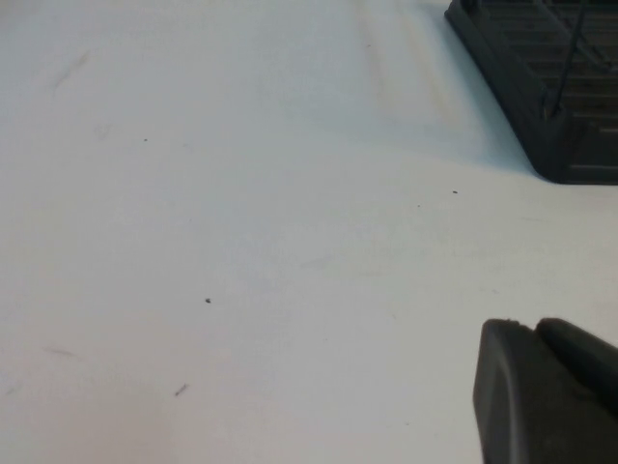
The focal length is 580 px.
[request] How far does the camera sit from the point at (492, 395) (m)? Digits only.
[reply] 0.105
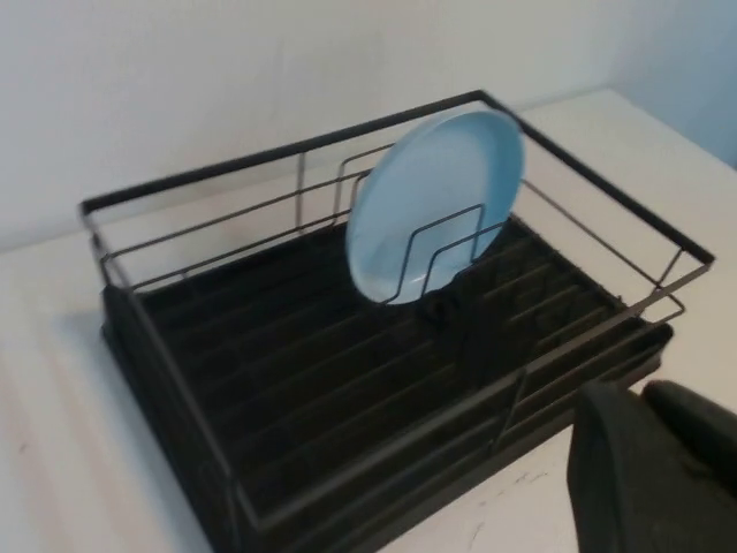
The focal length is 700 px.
[request] How far does the camera sit from the point at (606, 406) (m)? Digits only.
[reply] 0.107
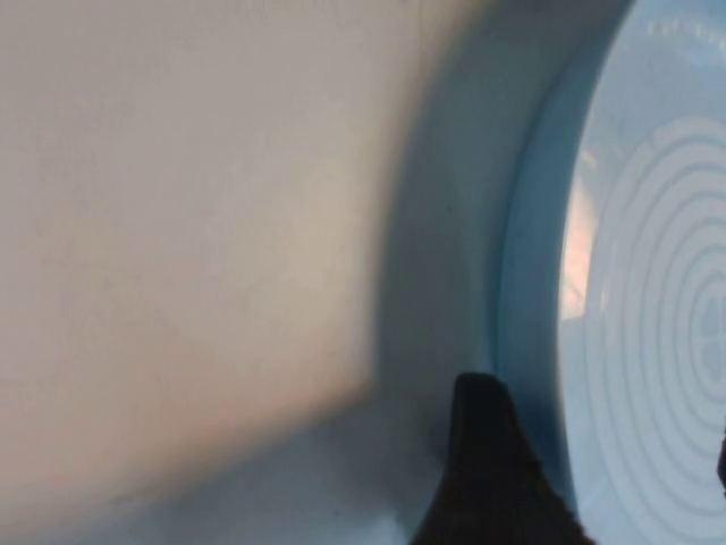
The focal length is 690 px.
[request] How far does the camera sit from the point at (183, 17) (m)? Digits only.
[reply] 0.104
